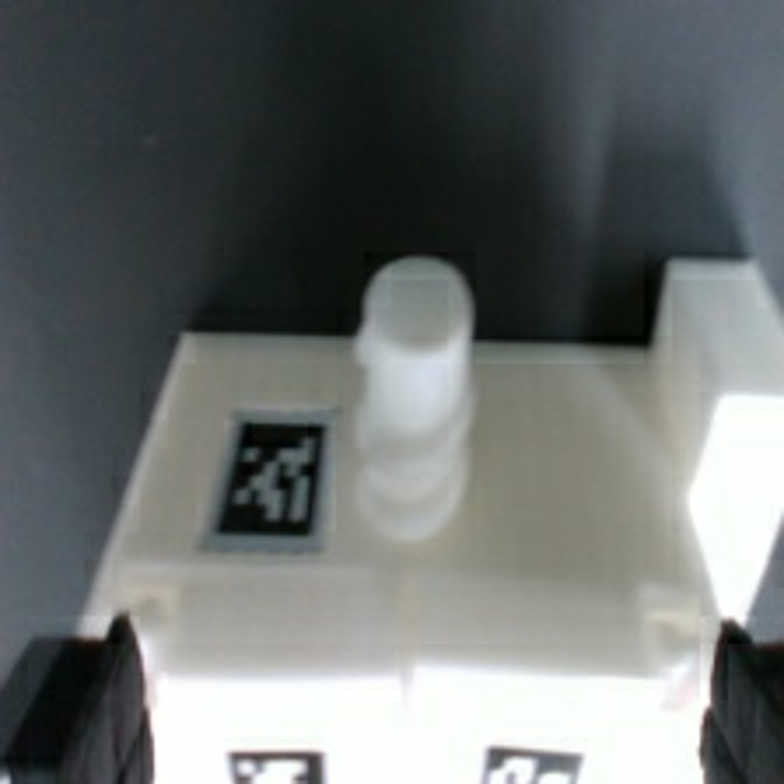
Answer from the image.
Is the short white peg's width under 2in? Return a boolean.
True
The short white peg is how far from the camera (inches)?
3.9in
